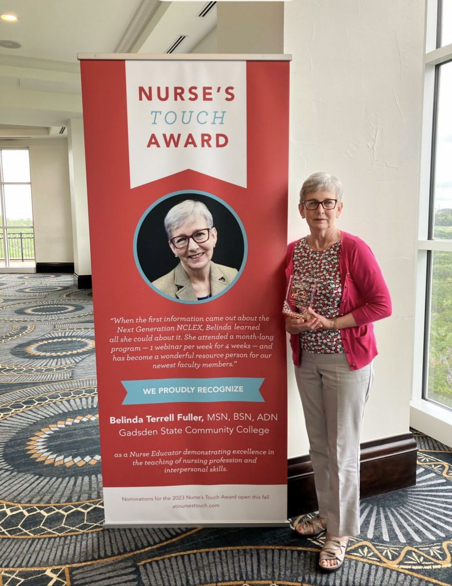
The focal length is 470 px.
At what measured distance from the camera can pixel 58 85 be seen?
26.6 ft

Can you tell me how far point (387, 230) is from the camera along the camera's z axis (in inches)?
101

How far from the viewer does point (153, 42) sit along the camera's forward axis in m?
5.86

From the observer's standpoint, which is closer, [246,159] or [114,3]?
[246,159]

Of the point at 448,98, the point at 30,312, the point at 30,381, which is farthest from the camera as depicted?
the point at 30,312

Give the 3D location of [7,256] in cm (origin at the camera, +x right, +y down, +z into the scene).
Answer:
(-656, -109, 1421)

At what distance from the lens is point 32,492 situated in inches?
108

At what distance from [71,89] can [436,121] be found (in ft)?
23.1

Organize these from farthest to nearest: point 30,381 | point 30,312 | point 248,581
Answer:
1. point 30,312
2. point 30,381
3. point 248,581

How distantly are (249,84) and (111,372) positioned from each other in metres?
1.47

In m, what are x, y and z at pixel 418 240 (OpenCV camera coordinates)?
(1.41, -0.38, 3.46)

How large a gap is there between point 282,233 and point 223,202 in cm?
32

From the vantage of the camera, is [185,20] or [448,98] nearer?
[448,98]

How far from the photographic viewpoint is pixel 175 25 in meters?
5.33

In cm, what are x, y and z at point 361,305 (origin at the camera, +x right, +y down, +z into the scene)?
(60, 6, 209)

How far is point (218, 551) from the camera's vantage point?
223 centimetres

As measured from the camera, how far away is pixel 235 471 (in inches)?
92.2

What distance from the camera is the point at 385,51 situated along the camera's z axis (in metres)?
2.44

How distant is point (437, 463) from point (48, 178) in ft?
42.5

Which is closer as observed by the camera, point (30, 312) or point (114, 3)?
point (114, 3)

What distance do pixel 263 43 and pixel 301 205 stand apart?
93cm

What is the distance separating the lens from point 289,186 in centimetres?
235

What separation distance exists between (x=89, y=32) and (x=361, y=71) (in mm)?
5036
